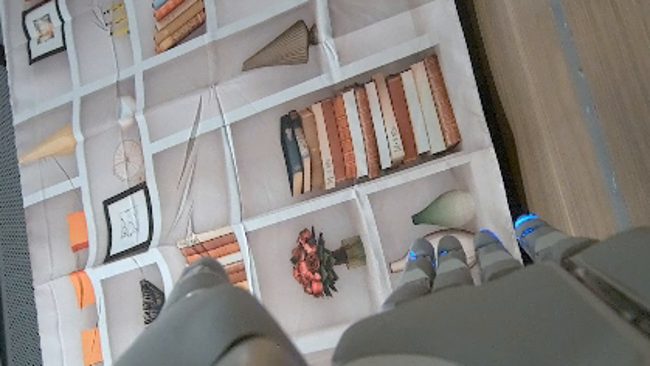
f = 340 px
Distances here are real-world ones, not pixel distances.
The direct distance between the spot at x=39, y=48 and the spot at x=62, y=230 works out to 34 centimeters.
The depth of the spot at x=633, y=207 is 20 centimeters.
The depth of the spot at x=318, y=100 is 54 centimeters.
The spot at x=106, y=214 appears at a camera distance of 64 centimeters.
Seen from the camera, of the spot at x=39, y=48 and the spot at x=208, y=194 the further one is the spot at x=39, y=48.
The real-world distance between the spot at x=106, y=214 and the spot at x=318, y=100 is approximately 42 centimeters.
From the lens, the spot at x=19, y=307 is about 121 centimeters away.
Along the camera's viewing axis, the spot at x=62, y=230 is 67 centimeters out.
